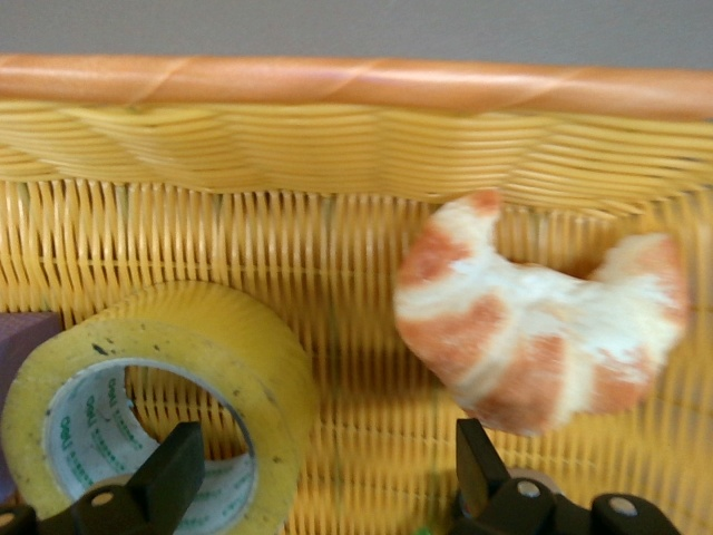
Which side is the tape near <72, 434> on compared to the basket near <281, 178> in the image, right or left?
left
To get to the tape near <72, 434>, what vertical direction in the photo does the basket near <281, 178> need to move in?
down
